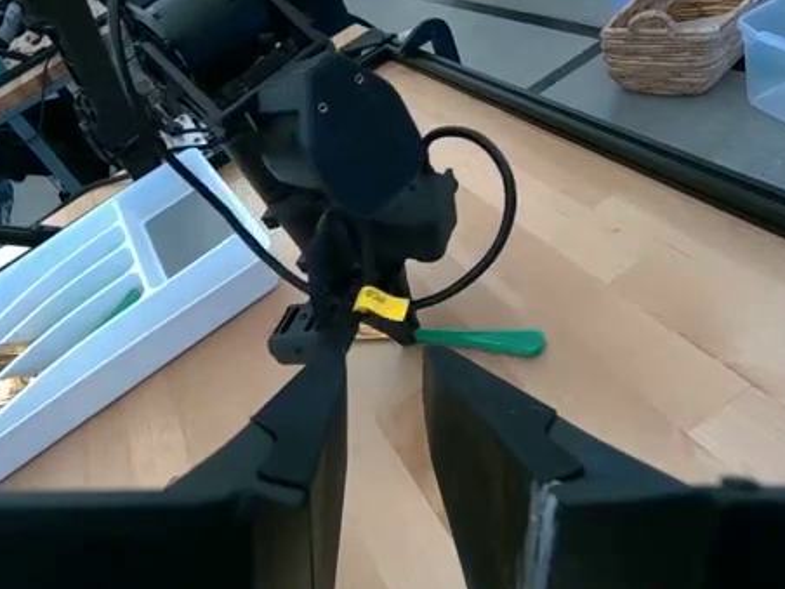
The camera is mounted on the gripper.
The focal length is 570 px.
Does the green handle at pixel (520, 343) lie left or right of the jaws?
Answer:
right
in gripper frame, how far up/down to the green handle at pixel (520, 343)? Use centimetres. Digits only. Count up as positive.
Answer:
-12.1
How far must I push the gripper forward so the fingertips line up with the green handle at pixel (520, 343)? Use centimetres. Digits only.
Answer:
25.3
